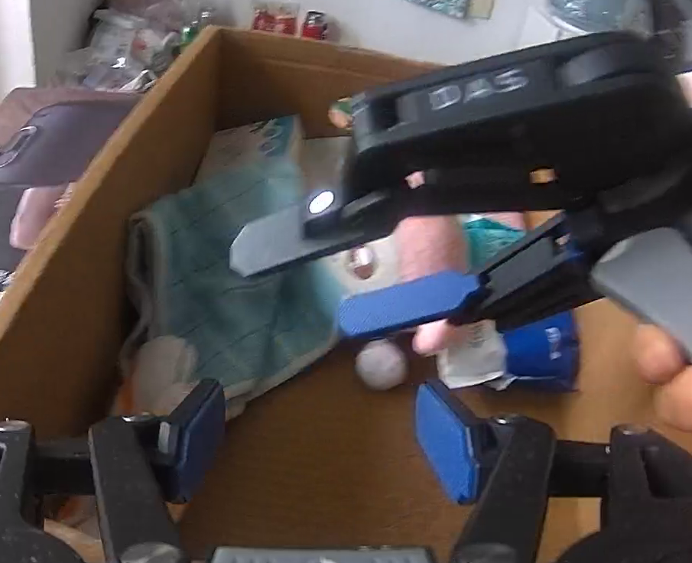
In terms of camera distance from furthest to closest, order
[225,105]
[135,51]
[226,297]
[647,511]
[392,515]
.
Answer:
[135,51] > [225,105] > [226,297] > [392,515] > [647,511]

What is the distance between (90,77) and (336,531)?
60.74 inches

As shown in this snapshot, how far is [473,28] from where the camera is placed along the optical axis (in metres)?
1.781

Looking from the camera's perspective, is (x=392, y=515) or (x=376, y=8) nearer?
(x=392, y=515)

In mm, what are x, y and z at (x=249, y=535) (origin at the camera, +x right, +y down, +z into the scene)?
(-44, 120, 250)

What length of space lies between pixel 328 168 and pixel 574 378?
0.236m

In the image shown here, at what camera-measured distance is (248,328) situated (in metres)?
0.316

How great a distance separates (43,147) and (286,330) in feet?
1.295

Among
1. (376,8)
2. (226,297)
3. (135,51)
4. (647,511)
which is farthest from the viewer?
(376,8)

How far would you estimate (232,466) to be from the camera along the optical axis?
27.6 cm

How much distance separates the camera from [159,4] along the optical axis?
5.168 feet

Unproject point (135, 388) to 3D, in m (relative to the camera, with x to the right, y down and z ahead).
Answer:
(-0.103, 0.053, 0.265)

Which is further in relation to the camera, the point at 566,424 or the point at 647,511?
the point at 566,424

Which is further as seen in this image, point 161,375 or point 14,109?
point 14,109

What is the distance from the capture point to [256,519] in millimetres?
257

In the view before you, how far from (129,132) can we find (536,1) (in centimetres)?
181.4

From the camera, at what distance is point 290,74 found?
0.427m

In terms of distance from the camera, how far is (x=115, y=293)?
11.46 inches

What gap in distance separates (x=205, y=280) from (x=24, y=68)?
1323mm

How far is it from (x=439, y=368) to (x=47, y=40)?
1454mm

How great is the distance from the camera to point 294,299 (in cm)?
33.2

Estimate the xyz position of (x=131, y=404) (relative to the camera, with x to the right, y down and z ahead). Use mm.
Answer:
(-103, 60, 260)

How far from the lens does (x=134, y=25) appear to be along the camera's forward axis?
4.966ft
